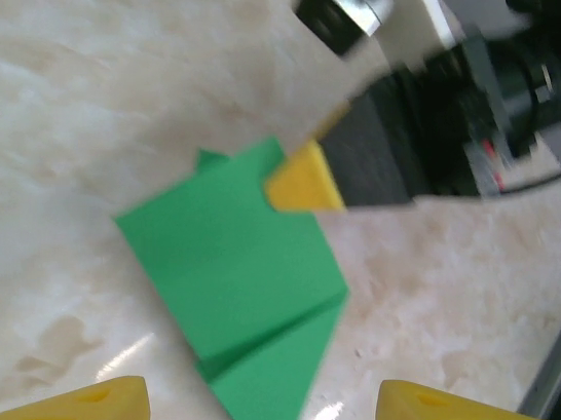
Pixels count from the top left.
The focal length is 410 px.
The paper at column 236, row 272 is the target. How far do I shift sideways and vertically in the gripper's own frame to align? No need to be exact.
Left: 1 centimeter / down: 3 centimeters.
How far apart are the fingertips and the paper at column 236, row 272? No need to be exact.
12 centimeters.
